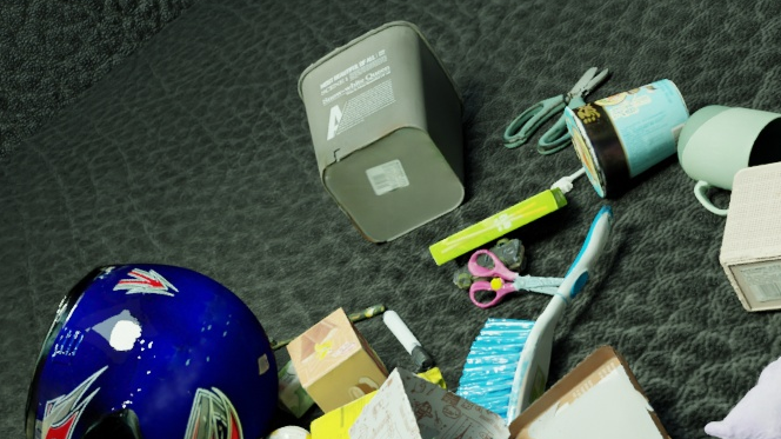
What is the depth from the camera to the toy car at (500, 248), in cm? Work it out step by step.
Edges: (453, 274), (525, 249)
Real size across the view ≈ 8.7 cm
Apparent size = √((525 - 453)² + (274 - 249)²) = 76 px
Focal length ≈ 1080 px
Depth = focal length × real size / apparent size = 1080 × 8.7 / 76 = 123.6 cm
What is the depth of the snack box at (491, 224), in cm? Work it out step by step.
Edges: (432, 256), (564, 193)
Real size across the view ≈ 17.1 cm
Apparent size = √((564 - 432)² + (256 - 193)²) = 146 px
Depth = focal length × real size / apparent size = 1080 × 17.1 / 146 = 126.5 cm
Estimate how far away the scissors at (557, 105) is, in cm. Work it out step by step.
Edges: (504, 142), (611, 73)
Real size across the view ≈ 16.9 cm
Apparent size = √((611 - 504)² + (142 - 73)²) = 127 px
Depth = focal length × real size / apparent size = 1080 × 16.9 / 127 = 143.7 cm
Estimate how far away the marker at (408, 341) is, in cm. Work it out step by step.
Edges: (384, 311), (428, 369)
Real size across the view ≈ 8.4 cm
Apparent size = √((428 - 384)² + (369 - 311)²) = 73 px
Depth = focal length × real size / apparent size = 1080 × 8.4 / 73 = 124.3 cm
